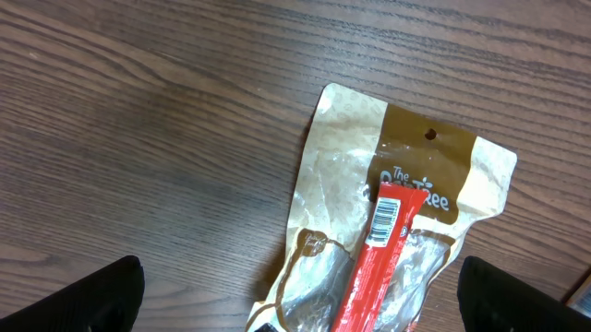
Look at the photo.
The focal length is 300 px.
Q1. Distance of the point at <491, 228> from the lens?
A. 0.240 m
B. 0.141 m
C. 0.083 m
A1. A. 0.240 m

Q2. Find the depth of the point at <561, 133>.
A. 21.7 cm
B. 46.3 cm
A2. A. 21.7 cm

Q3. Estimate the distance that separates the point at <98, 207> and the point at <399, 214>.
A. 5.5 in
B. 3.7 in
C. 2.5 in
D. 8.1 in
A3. D. 8.1 in

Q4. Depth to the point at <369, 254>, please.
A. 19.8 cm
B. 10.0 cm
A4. A. 19.8 cm

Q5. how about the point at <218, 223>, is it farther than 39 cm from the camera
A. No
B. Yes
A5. A. No

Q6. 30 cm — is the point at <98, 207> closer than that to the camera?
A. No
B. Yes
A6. B. Yes

